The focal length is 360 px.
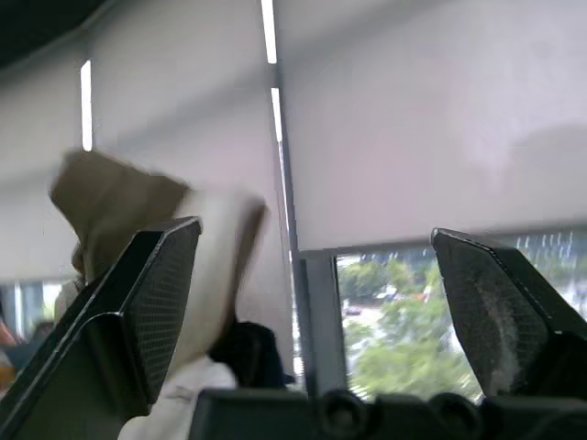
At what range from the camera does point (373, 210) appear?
3.259 ft

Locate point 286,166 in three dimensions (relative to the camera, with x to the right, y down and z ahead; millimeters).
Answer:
(-17, -156, 1122)

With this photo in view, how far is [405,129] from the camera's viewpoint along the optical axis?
93.3cm

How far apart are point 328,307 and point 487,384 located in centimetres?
105.6

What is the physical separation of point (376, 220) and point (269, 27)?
2.288ft

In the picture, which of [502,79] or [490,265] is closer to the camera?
[490,265]

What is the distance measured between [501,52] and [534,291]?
0.934m

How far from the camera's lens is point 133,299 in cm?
6.6

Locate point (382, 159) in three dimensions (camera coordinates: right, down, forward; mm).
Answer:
(247, -156, 973)

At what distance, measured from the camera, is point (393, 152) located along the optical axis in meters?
0.957

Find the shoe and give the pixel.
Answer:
(128, 229)

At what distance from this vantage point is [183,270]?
9.4cm

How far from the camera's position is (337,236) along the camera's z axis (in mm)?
1047

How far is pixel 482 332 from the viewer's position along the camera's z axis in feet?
0.257

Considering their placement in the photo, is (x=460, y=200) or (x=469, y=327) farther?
(x=460, y=200)

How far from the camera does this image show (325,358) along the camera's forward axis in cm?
106.2

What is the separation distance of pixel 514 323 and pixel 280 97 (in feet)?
3.716

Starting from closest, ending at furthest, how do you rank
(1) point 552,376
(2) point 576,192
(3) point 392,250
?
(1) point 552,376
(2) point 576,192
(3) point 392,250
